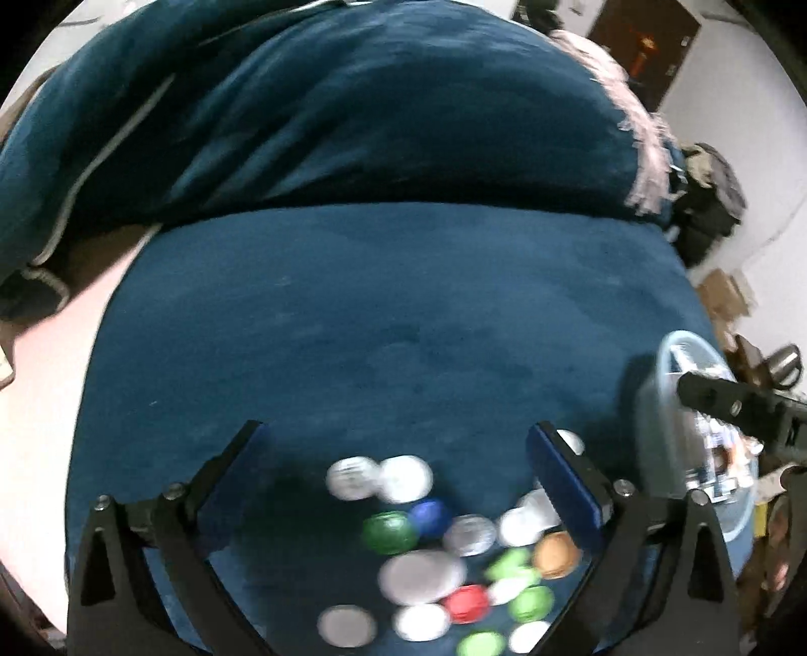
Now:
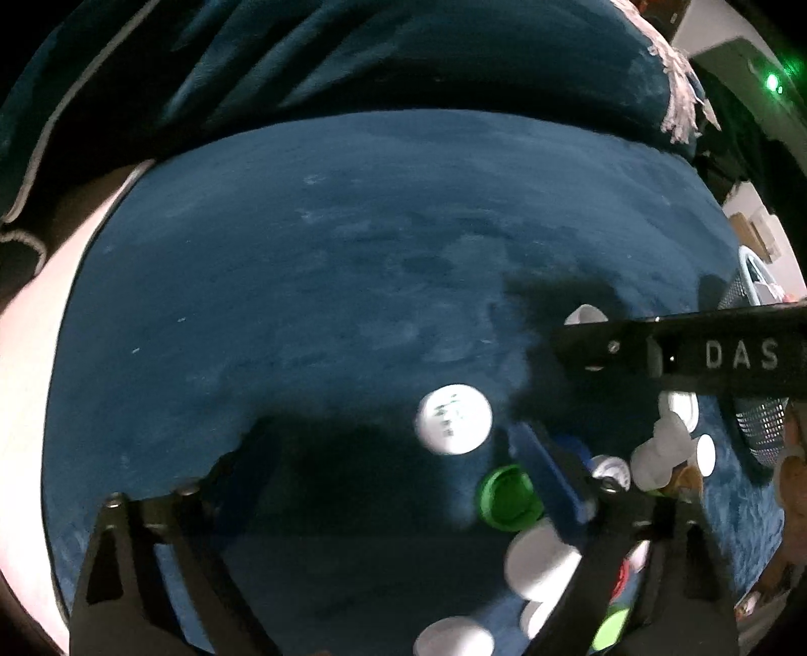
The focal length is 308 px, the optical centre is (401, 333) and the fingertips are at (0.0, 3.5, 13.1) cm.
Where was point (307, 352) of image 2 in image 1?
[275, 421]
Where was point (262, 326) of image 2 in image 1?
[243, 399]
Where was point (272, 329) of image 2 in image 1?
[251, 403]
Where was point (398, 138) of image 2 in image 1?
[365, 233]
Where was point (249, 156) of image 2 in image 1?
[239, 242]
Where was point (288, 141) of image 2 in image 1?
[271, 234]
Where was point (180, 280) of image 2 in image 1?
[180, 354]
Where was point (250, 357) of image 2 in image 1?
[234, 421]
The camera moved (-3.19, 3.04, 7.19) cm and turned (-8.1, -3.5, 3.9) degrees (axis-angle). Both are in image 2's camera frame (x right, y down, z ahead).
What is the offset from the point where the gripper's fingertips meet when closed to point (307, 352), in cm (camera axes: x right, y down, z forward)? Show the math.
Same point in image 1: (275, 421)
Lens distortion: too large to triangulate
Depth: about 14.2 cm
Right of the camera: about -4.5 cm
Down from the camera: about 0.9 cm
Offset = (right, down, depth) - fingertips = (-4.5, 0.9, 14.2) - (0.0, 3.5, 13.1) = (-4.5, -2.6, 1.1) cm
Between the fingers? no
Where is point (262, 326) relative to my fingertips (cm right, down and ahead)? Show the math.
Same point in image 1: (243, 399)
Lens distortion: too large to triangulate
Depth: about 14.5 cm
Right of the camera: about -7.1 cm
Down from the camera: about -0.4 cm
Offset = (right, down, depth) - fingertips = (-7.1, -0.4, 14.5) - (0.0, 3.5, 13.1) = (-7.1, -3.9, 1.4) cm
Between the fingers? no
